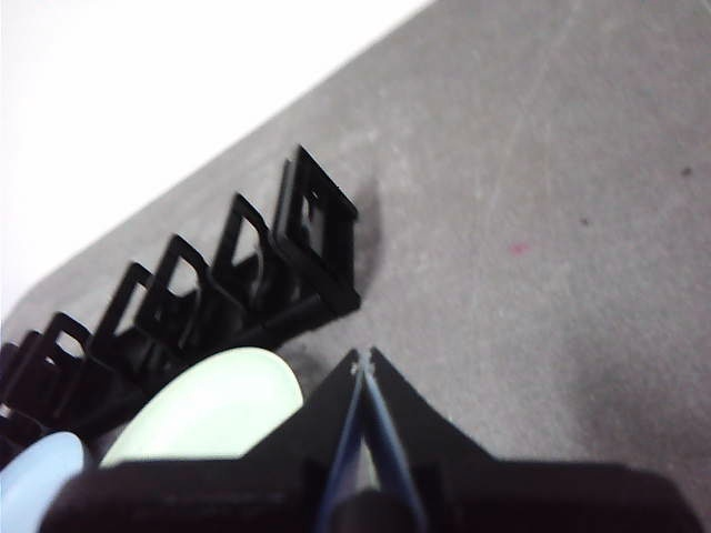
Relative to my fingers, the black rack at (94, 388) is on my left.
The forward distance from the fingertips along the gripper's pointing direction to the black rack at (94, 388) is 28.9cm.
